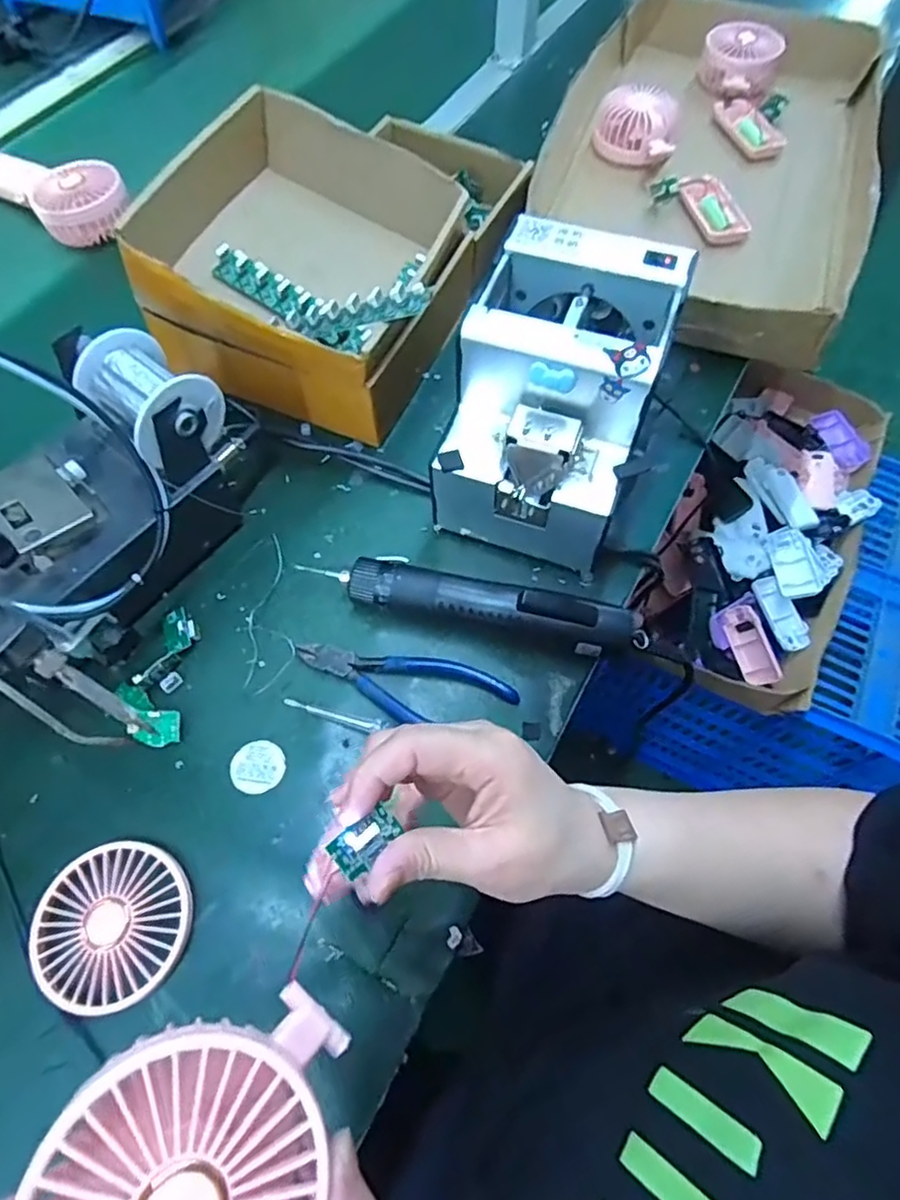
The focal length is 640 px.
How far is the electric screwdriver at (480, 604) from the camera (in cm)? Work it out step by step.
Edge pixels: (346, 577), (646, 634)
Actual size across the view ≈ 21.6 cm
Size in pixels = √((646 − 346)² + (634 − 577)²) = 305 px
Depth = focal length × actual size ÷ size in pixels = 640 × 21.6 ÷ 305 = 45.3 cm
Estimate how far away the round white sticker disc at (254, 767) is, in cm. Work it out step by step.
Edge pixels: (229, 767), (286, 767)
Actual size across the view ≈ 3.8 cm
Size in pixels = 286 − 229 = 57 px
Depth = focal length × actual size ÷ size in pixels = 640 × 3.8 ÷ 57 = 42.7 cm
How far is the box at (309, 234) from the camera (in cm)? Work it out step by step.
Edge pixels: (142, 192), (449, 336)
Actual size across the view ≈ 28.4 cm
Size in pixels = √((449 − 142)² + (336 − 192)²) = 339 px
Depth = focal length × actual size ÷ size in pixels = 640 × 28.4 ÷ 339 = 53.6 cm
